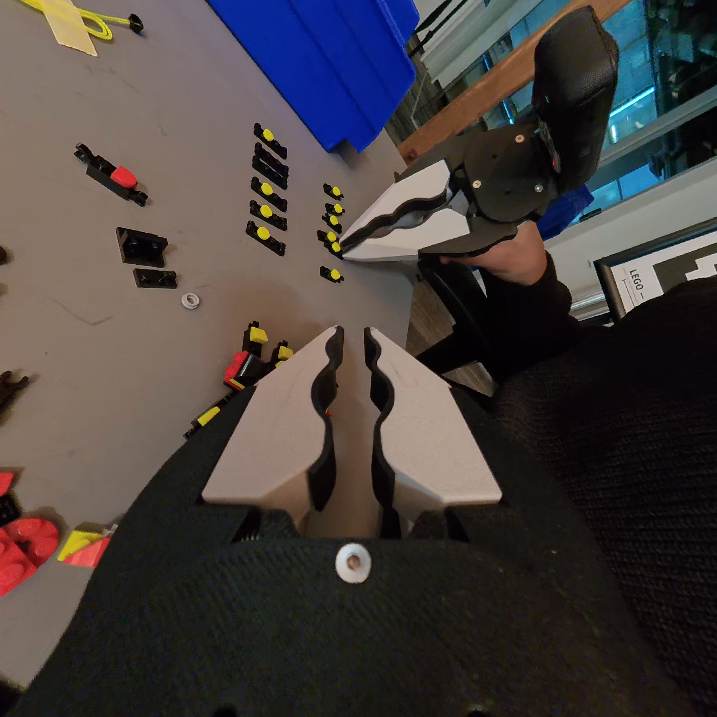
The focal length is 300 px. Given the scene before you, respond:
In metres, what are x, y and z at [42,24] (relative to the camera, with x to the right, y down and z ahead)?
(-0.144, -0.152, 0.137)

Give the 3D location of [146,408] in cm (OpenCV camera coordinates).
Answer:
(-8.8, 2.1, 12.5)

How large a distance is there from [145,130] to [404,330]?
0.807ft

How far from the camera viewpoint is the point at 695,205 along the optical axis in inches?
82.11

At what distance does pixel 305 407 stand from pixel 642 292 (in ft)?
2.705

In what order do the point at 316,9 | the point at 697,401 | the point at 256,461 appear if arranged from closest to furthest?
the point at 256,461, the point at 697,401, the point at 316,9

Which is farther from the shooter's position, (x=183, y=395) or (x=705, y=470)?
(x=705, y=470)

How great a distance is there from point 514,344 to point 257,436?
0.361m

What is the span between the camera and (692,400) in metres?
0.185

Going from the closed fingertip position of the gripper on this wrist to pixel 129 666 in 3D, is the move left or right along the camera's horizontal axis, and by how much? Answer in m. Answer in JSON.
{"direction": "left", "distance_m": 0.030}

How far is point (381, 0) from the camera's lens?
338mm

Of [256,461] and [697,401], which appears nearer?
[256,461]

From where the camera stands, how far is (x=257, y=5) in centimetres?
22.3

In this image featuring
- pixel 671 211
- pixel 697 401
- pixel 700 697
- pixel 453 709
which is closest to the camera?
pixel 453 709

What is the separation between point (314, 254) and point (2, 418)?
193mm

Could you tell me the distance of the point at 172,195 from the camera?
16.1 cm

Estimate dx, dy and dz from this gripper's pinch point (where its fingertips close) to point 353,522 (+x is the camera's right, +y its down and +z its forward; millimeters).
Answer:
(-3, 119, 39)

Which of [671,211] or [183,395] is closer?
[183,395]

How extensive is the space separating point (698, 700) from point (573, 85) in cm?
26.9

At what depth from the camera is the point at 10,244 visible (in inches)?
4.26

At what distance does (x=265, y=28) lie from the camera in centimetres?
23.3

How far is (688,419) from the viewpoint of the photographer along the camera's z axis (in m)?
0.180

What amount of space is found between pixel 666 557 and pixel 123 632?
0.734 ft

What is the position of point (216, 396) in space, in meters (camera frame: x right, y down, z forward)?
(-0.070, 0.019, 0.149)

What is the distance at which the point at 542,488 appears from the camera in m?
0.066

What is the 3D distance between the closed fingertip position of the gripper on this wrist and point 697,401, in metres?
0.213

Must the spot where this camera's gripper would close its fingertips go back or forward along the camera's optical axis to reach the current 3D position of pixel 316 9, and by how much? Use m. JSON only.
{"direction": "forward", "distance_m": 0.065}
